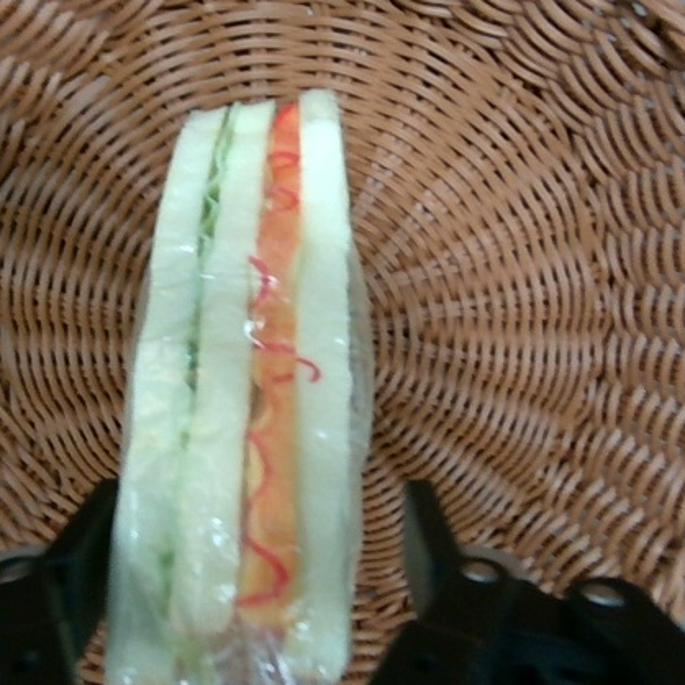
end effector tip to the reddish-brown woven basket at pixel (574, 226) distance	13.3 cm
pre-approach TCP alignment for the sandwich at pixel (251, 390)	left 0.2 cm, then up 3.6 cm
